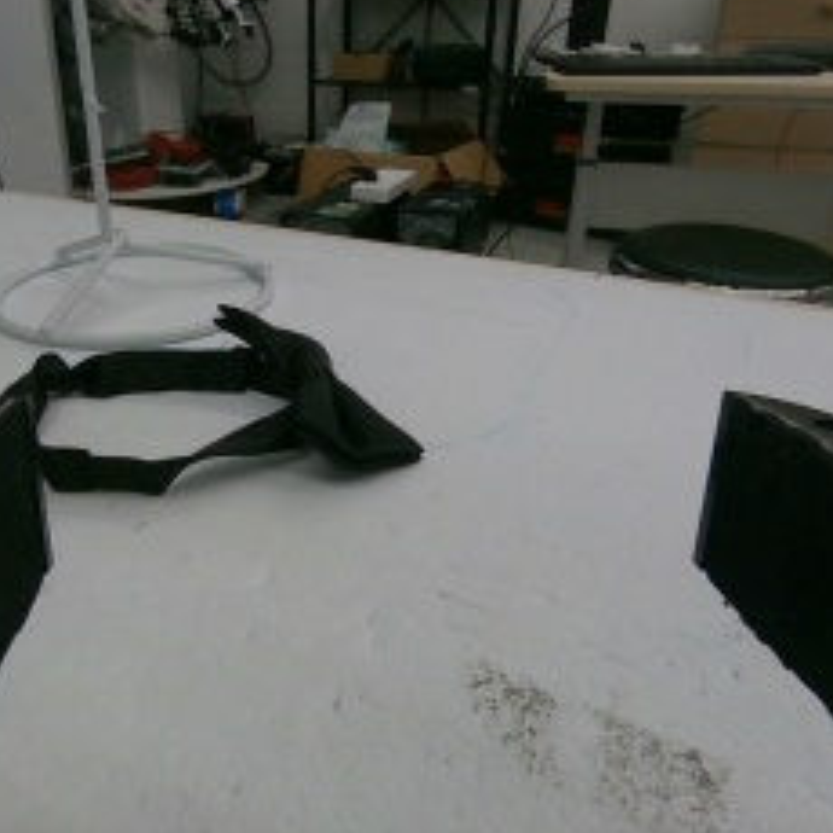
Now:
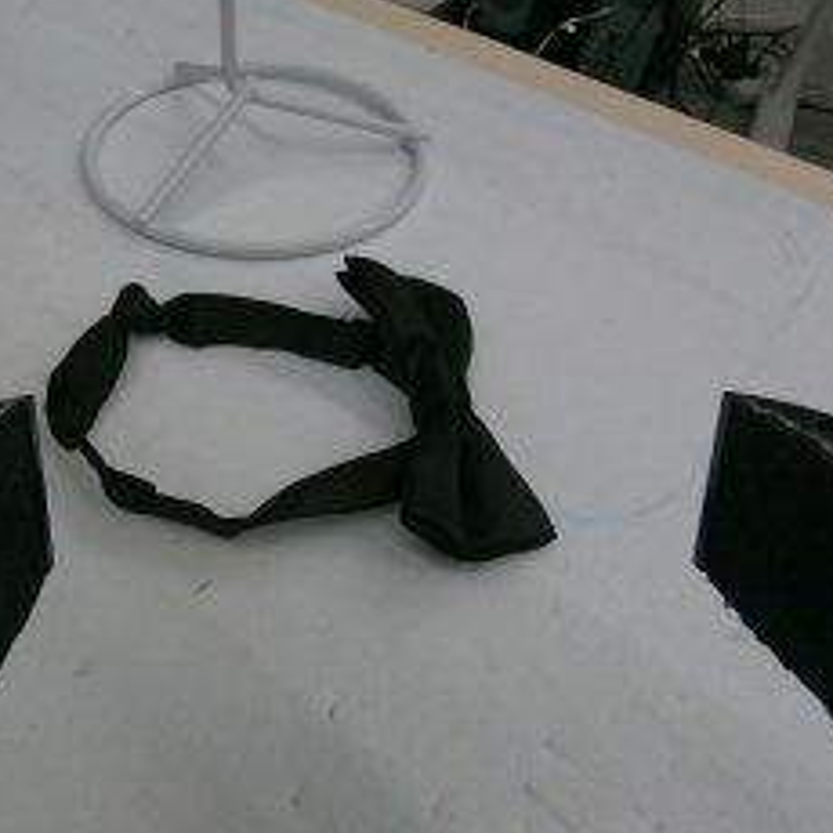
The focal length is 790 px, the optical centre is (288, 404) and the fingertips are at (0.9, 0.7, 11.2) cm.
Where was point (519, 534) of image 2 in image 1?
[393, 445]
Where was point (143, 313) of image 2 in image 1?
[58, 373]
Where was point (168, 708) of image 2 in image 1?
[125, 598]
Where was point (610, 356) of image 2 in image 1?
[439, 361]
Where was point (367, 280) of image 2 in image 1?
[243, 320]
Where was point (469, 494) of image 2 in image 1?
[346, 425]
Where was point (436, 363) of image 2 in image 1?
[303, 355]
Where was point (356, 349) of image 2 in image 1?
[239, 371]
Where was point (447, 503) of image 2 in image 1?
[330, 428]
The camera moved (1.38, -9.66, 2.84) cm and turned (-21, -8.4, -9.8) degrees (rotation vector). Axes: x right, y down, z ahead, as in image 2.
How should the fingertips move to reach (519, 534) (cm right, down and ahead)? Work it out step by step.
Match in image 1: (393, 445)
Lens distortion: small
Corrected for the turn = (393, 445) rotated by (21, 8.4, 9.8) degrees = (540, 174)
Disparity in y = 174 - 534 = -360 px
Pixels from centre = 174 - 404 = -230 px
Depth = (focal length * move down - pixels from centre * move ahead) / disparity = (790 * (-9.66) - (-230) * 2.84) / (-360) = (-7631.4 - (-653.2)) / (-360) = -6978.2 / (-360) = 19.4 cm
Right of the camera = (x - centre x) * depth / focal length = (519 - 288) * 19.4 / 790 = 5.7 cm
Down from the camera = (y - centre y) * depth / focal length = (534 - 404) * 19.4 / 790 = 3.2 cm
From the fingertips = (right, down, depth) - fingertips = (5.7, 3.2, 19.4) - (0.9, 0.7, 11.2) = (4.8, 2.5, 8.2) cm
If I closed now, would that point be between the fingertips? no
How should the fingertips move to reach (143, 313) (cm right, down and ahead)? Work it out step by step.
Match in image 1: (58, 373)
Lens distortion: small
Corrected for the turn = (58, 373) rotated by (21, 8.4, 9.8) degrees = (200, 39)
Disparity in y = 39 - 313 = -274 px
Pixels from centre = 39 - 404 = -365 px
Depth = (focal length * move down - pixels from centre * move ahead) / disparity = (790 * (-9.66) - (-365) * 2.84) / (-274) = (-7631.4 - (-1036.6)) / (-274) = -6594.8 / (-274) = 24.1 cm
Right of the camera = (x - centre x) * depth / focal length = (143 - 288) * 24.1 / 790 = -4.4 cm
Down from the camera = (y - centre y) * depth / focal length = (313 - 404) * 24.1 / 790 = -2.8 cm
From the fingertips = (right, down, depth) - fingertips = (-4.4, -2.8, 24.1) - (0.9, 0.7, 11.2) = (-5.3, -3.5, 12.9) cm
If I closed now, would that point be between the fingertips? no
